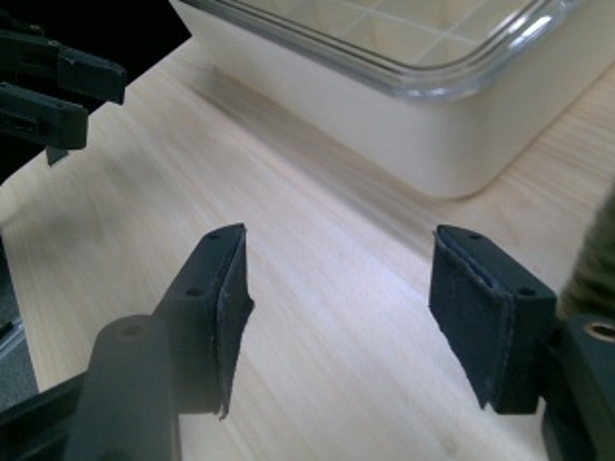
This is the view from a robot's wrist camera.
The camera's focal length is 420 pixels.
What is the distance between the camera and the spot at x=335, y=116? Give it in millimeters. Roughly is fine.

230 mm

Identify the one closer to the camera: the spot at x=185, y=398 or the spot at x=70, y=264.

the spot at x=185, y=398

Tell me if the spot at x=152, y=235 is nearer to the camera than 430 mm. (Y/N)

Y

What is the depth value of the spot at x=0, y=285? Give it in millimeters. Roughly is fine.

1320 mm

Verify: the spot at x=366, y=225 has smaller depth from the camera than the spot at x=221, y=302. (Y/N)

N

